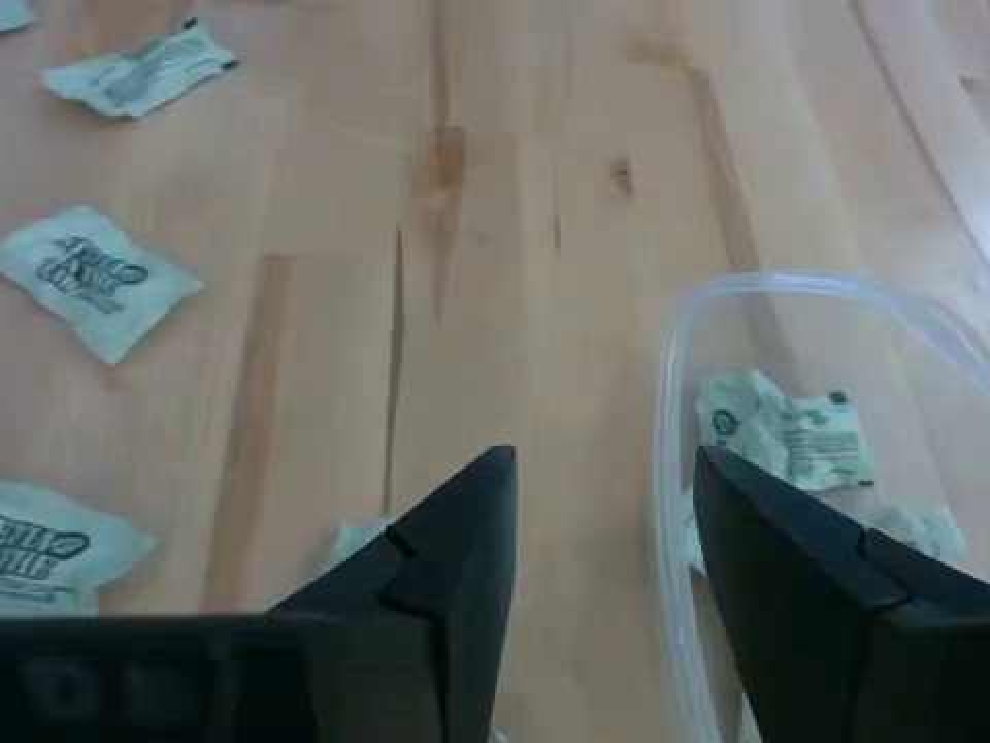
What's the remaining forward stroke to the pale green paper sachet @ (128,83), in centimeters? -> 16.5 cm
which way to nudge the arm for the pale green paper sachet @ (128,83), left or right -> left
